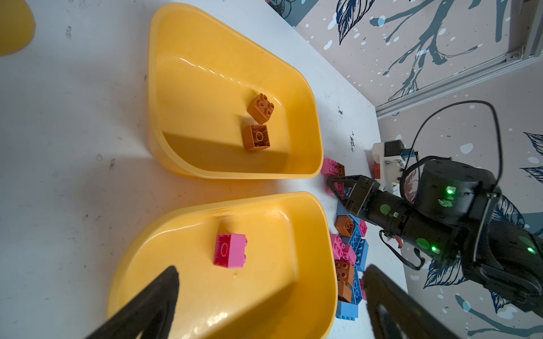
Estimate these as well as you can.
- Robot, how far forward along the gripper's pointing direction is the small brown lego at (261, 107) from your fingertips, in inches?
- About 9.1 in.
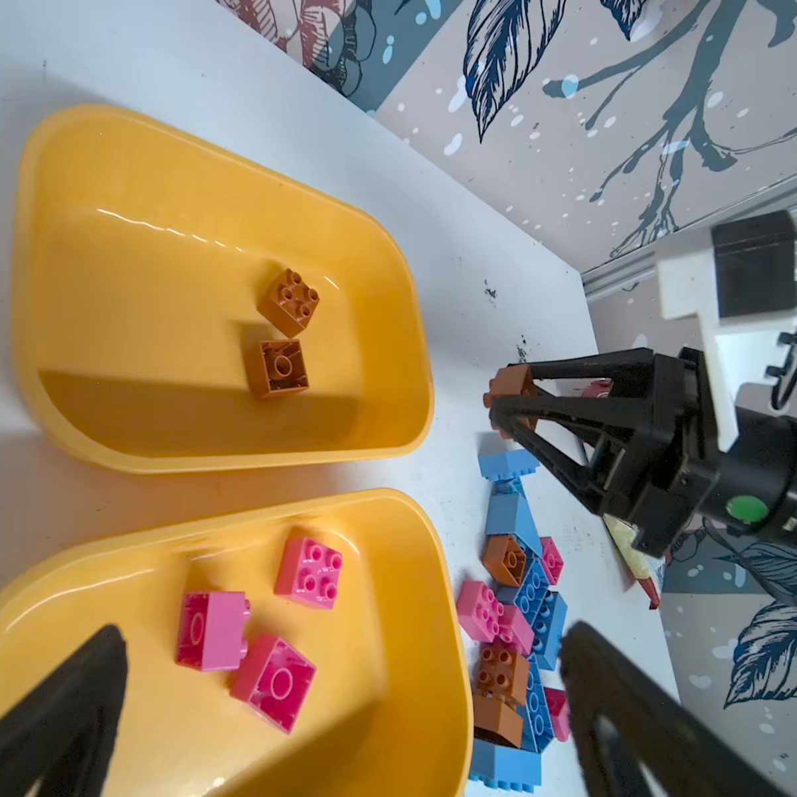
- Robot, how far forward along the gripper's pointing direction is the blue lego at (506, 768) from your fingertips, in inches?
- About 4.2 in.
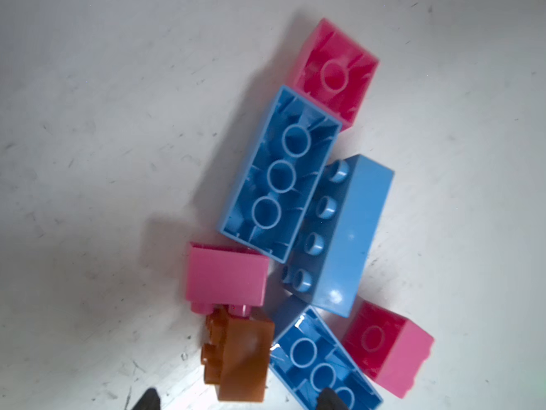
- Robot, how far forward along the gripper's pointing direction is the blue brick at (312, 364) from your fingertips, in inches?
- About 1.3 in.
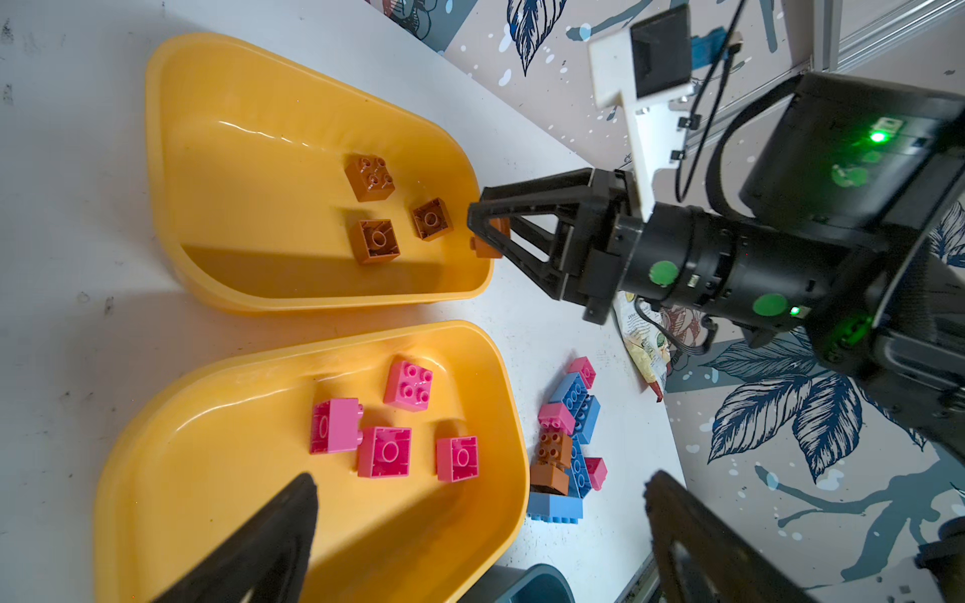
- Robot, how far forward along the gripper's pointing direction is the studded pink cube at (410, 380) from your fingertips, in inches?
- About 6.2 in.
